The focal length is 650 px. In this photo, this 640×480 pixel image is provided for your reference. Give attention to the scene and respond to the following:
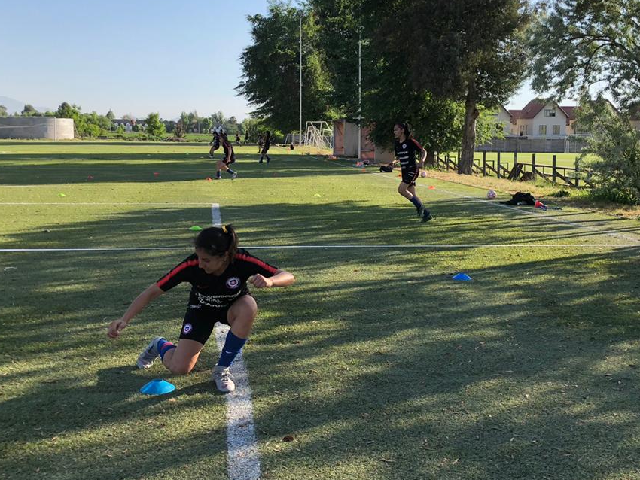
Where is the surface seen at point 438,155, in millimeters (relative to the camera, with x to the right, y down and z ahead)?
(7042, -5030, 38029)

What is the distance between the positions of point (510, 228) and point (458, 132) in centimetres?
2332

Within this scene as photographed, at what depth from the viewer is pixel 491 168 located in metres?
35.5

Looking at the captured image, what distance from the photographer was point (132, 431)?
12.0 feet

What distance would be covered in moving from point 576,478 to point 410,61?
2608cm

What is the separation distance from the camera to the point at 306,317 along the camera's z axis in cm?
593

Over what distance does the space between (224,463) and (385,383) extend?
4.57 feet

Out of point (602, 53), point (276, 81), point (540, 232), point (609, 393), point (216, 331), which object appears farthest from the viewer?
point (276, 81)

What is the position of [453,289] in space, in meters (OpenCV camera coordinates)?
(1.44, 0.53, 6.98)

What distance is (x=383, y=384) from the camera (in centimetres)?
434

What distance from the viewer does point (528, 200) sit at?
1518cm

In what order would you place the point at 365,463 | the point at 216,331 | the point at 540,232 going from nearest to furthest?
1. the point at 365,463
2. the point at 216,331
3. the point at 540,232

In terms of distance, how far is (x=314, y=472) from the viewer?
3207 millimetres

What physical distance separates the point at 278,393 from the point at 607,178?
1549 centimetres

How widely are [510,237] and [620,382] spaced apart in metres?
6.40

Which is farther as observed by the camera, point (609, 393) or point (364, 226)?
point (364, 226)

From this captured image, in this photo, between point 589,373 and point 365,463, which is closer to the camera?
point 365,463

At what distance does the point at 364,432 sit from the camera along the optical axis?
3640 mm

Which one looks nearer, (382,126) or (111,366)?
(111,366)

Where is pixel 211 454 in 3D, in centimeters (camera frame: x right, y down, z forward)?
(-54, 108, 340)

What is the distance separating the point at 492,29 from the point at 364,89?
10689 millimetres

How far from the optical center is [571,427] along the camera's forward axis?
3670mm

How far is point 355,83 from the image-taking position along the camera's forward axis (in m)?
37.8
